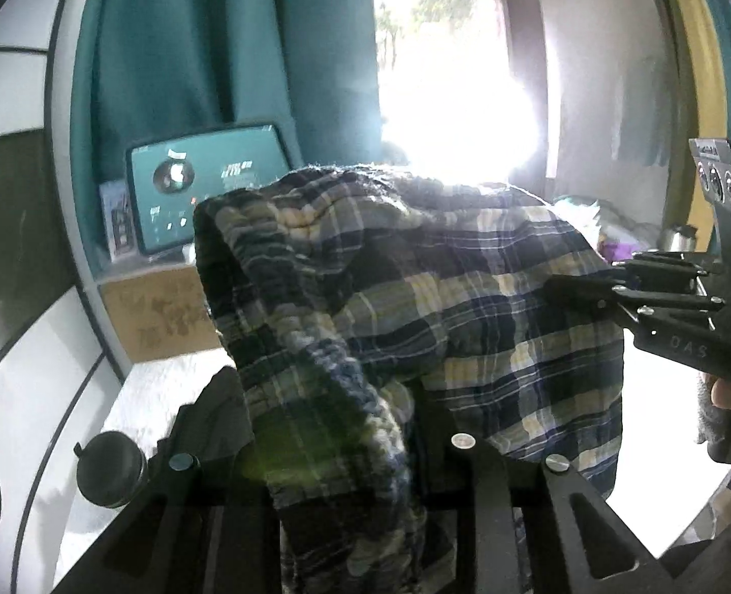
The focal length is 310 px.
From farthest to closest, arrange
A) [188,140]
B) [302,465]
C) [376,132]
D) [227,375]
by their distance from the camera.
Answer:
[376,132] → [188,140] → [227,375] → [302,465]

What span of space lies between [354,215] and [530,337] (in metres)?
0.098

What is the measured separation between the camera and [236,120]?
0.401m

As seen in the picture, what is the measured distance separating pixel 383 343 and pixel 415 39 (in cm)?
65.8

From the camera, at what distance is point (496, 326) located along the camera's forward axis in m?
0.126

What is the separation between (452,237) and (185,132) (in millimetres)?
427

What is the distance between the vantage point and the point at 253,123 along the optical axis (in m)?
0.404

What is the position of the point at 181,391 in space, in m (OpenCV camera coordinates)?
(-0.218, 0.110, 0.312)

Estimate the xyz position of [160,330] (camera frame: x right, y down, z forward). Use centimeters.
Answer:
(-26.8, 4.3, 34.4)

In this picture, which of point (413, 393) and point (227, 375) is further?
point (227, 375)

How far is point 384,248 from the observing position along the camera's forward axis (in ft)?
0.340

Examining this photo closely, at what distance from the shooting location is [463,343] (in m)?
0.120

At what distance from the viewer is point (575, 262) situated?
0.147 meters

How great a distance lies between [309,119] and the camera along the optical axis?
42.8 cm

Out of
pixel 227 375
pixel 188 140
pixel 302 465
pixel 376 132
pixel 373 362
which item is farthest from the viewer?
pixel 376 132

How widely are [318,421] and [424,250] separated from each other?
0.254 feet

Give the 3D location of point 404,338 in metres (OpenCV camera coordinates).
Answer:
(0.012, 0.013, 0.097)

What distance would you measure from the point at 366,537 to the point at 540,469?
1.86 inches

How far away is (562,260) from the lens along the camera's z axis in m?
0.147

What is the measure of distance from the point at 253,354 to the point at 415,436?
49 millimetres

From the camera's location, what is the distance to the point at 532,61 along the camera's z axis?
1.499ft

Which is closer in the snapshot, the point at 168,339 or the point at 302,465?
the point at 302,465
